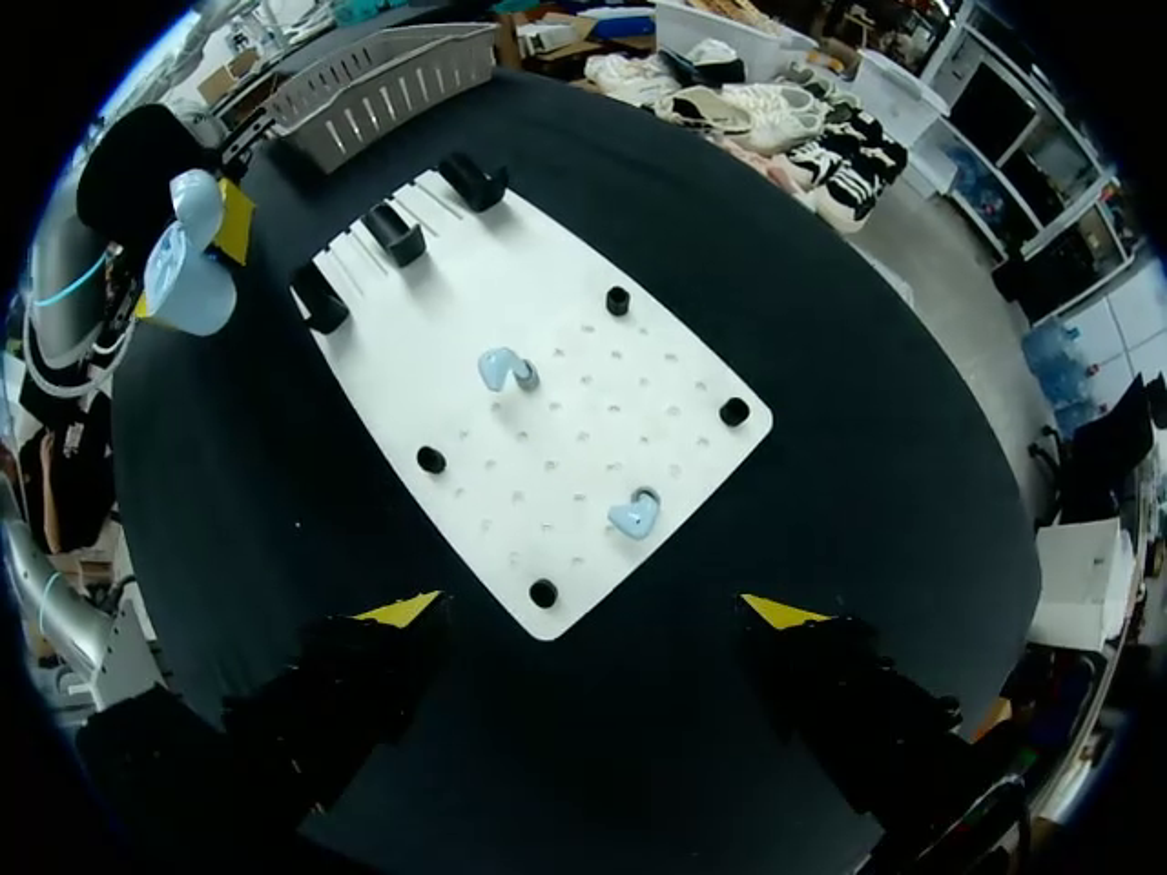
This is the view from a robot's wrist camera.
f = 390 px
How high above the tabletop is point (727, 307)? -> 0 centimeters
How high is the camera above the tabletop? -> 18 centimeters
